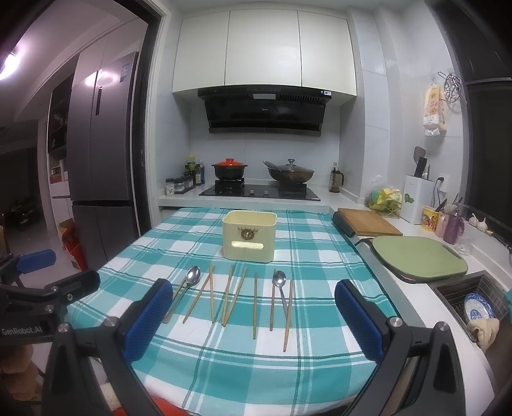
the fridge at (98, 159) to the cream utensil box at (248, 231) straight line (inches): 49.2
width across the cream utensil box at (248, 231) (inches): 6.2
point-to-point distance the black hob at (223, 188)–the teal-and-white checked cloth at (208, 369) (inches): 45.3
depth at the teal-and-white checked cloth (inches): 10.1
